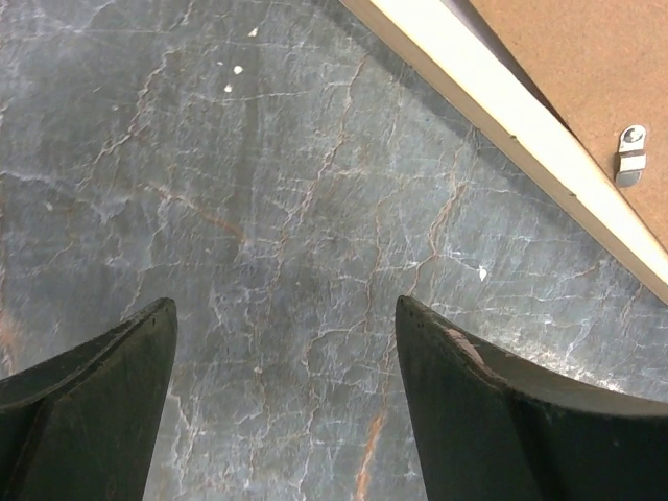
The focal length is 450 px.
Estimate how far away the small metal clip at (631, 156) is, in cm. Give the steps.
Real size ~ 2.2 cm
Opposite edges: (629, 186), (635, 125)
Size in the image = sqrt((635 - 629)**2 + (186 - 125)**2) = 61 px
Distance = focal length * real size / size in the image = 450 * 2.2 / 61 = 16.2 cm
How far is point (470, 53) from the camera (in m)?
0.149
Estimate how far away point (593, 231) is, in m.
0.190
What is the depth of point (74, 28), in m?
0.150
